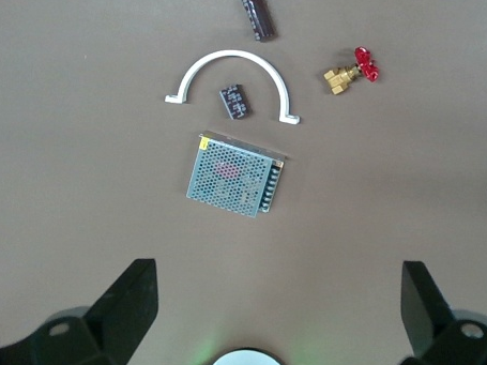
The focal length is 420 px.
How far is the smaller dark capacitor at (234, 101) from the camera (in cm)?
59.5
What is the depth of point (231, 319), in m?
0.703
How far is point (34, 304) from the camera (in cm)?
71.3
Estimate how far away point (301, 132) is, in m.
0.636
